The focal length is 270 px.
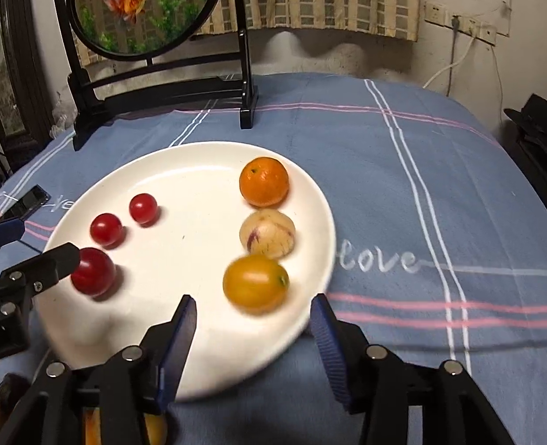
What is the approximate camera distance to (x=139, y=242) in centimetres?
22.5

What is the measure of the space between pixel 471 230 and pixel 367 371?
0.215 m

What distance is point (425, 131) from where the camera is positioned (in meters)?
0.335

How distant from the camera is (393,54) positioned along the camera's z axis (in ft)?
2.661

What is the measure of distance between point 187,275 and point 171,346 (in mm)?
125

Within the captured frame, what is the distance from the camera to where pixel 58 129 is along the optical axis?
962mm

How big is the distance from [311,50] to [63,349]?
109.1 centimetres

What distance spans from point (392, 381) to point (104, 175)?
1.225ft

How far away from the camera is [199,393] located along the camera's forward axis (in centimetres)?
11.5

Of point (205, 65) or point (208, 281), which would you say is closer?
point (208, 281)

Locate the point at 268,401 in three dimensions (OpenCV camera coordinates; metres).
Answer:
(-0.001, 0.105, 0.135)

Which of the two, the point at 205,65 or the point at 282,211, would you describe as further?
the point at 205,65

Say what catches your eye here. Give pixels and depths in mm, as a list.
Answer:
- pale fruit (266, 233): 188 mm
- orange (263, 181): 223 mm
- yellow fruit (256, 283): 155 mm

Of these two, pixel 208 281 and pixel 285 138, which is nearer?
pixel 208 281

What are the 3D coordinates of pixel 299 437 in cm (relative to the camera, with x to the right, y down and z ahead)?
(1.7, 12.1, 11.8)

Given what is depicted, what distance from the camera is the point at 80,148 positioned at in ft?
1.354

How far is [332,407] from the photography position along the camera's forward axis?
130mm

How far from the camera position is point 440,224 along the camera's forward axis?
8.62 inches
